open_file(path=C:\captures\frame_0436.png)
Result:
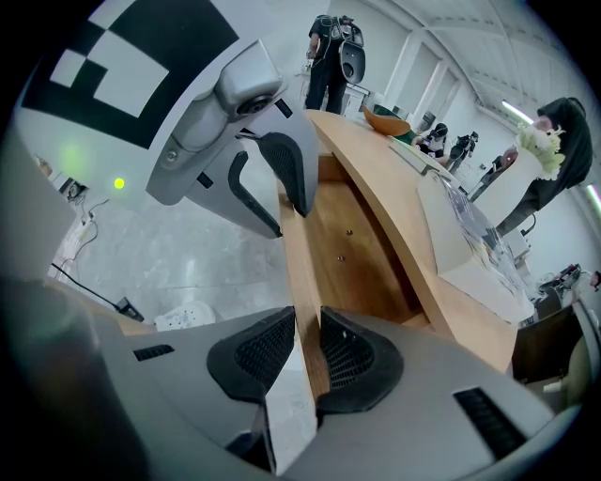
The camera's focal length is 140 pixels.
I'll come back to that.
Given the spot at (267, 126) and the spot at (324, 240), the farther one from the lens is the spot at (324, 240).
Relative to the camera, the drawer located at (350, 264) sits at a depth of 0.200 meters.
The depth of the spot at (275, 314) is 0.093 meters.
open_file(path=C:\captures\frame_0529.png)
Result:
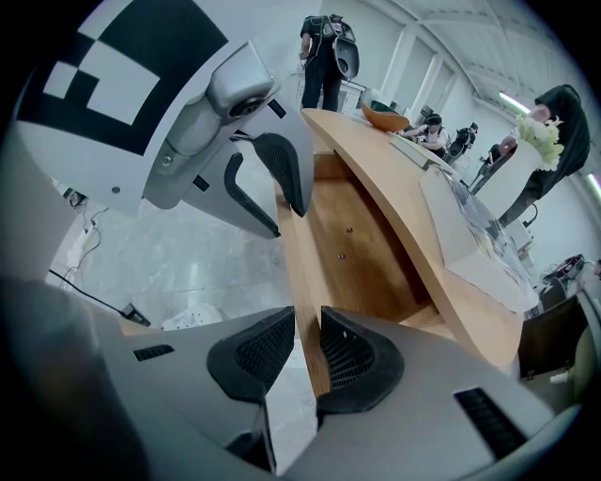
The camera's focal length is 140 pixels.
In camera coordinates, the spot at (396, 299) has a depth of 0.168 meters.
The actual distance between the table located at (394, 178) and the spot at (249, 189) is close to 0.769 meters.
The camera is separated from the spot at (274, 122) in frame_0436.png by 0.075 meters.
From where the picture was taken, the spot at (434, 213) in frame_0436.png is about 0.134 meters away.
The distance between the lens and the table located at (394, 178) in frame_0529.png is 0.179 meters.
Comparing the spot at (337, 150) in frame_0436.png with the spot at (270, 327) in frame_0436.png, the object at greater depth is the spot at (337, 150) in frame_0436.png.
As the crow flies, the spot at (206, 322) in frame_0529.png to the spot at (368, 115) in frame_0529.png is 0.975 meters.
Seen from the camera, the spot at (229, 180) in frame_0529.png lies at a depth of 0.085 meters.
